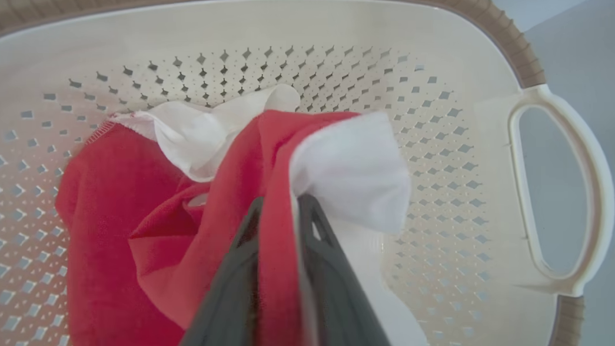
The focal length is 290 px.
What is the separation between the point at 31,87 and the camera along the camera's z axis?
0.13 metres

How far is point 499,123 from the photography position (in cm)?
15.7

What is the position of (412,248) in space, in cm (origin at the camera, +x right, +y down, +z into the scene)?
(7.8, 5.6, 22.3)

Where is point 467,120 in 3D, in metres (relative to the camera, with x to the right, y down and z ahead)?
(0.092, -0.031, 0.170)

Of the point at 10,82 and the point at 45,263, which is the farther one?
the point at 45,263

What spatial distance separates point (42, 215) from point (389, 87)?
248mm

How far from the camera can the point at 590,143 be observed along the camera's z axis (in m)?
0.12

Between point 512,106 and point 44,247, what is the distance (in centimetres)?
29.9

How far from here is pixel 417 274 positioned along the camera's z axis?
0.22 meters

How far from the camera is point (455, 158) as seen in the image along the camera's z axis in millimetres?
184

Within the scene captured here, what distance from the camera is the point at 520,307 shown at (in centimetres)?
17.0

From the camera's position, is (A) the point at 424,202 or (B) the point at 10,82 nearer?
(B) the point at 10,82

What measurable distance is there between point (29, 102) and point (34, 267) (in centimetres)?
11.4

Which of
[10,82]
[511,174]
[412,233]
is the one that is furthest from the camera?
[412,233]

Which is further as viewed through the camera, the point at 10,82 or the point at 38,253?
the point at 38,253

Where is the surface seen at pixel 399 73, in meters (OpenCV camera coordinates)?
(0.056, -0.061, 0.177)

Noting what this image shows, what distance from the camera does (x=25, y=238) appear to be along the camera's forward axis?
0.551 ft

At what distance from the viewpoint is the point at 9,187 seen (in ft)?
0.50

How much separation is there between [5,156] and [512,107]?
27.5cm

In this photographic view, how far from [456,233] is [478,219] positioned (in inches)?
0.69

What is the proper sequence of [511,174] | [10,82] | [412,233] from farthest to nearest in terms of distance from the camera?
1. [412,233]
2. [511,174]
3. [10,82]

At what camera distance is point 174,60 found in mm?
149

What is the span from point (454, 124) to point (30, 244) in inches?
11.10
